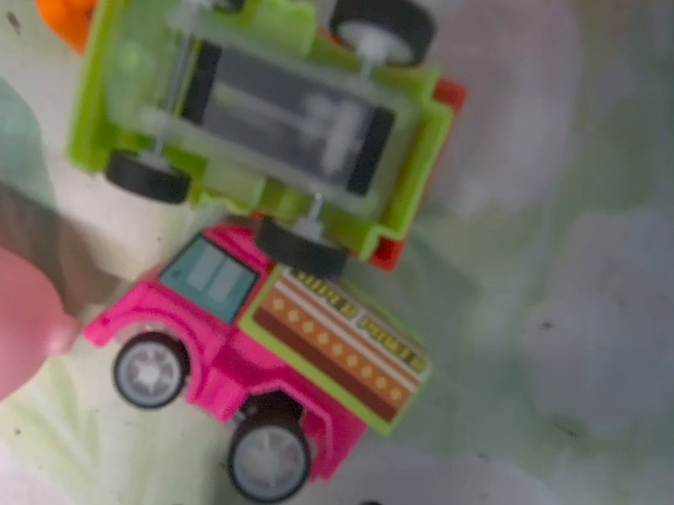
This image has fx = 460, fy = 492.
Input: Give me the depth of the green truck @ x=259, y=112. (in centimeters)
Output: The camera is 5.6 cm from the green truck @ x=259, y=112.
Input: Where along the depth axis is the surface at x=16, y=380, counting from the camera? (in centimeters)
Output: It's 7.2 cm away.
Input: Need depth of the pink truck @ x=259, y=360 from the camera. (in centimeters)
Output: 7.6 cm from the camera.
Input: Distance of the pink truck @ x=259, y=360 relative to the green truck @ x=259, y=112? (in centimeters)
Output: They're about 3.9 cm apart.
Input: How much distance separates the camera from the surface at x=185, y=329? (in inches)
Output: Roughly 2.9 in from the viewpoint.
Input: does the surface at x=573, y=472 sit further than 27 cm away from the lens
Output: No.
